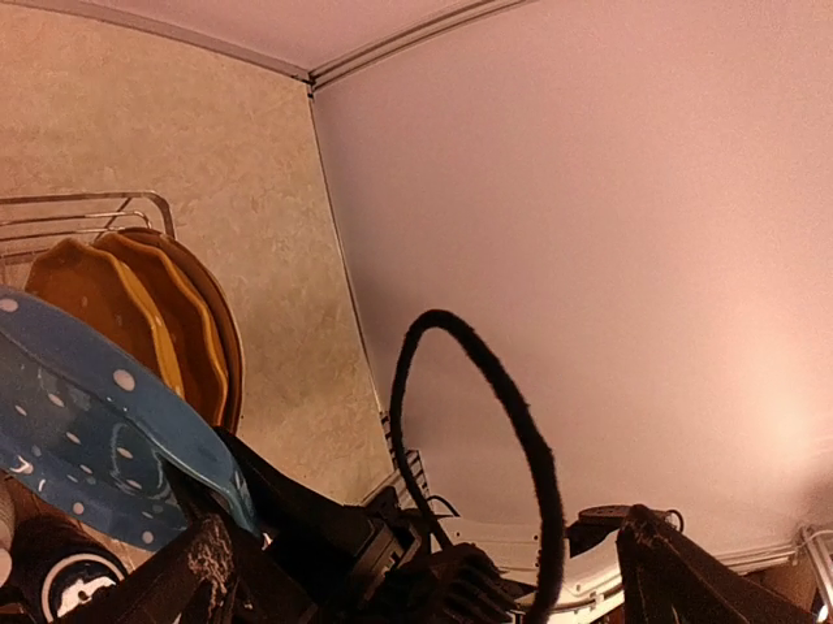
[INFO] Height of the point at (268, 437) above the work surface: 0.0 cm
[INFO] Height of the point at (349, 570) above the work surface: 31.2 cm
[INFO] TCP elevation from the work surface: 37.8 cm
